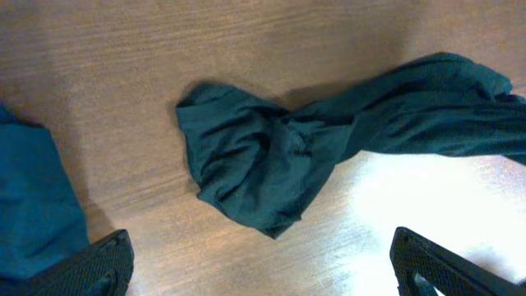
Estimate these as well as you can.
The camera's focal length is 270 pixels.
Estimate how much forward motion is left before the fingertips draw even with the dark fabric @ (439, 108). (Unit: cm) 29.3 cm
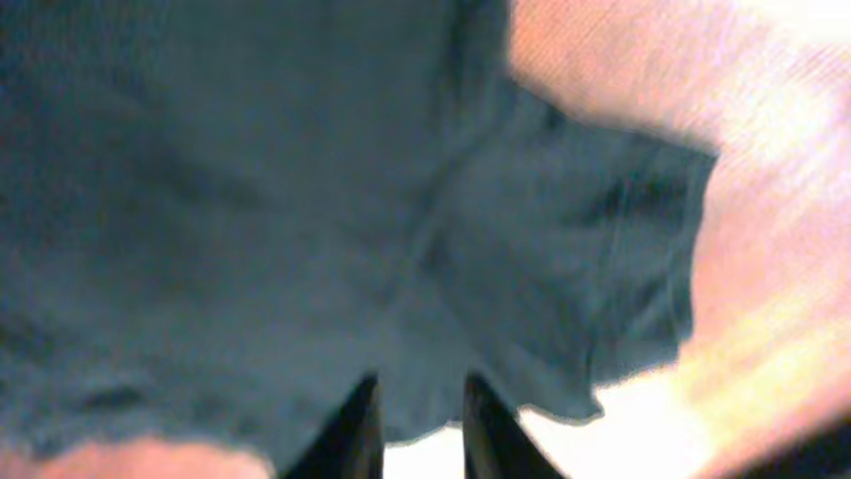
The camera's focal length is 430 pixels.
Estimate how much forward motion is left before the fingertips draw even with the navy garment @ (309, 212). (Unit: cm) 9.1 cm
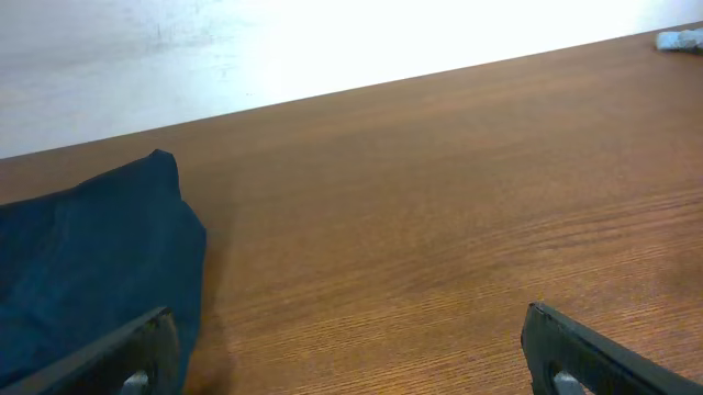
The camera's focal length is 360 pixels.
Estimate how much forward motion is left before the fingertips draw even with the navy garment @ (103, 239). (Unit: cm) 17.6 cm
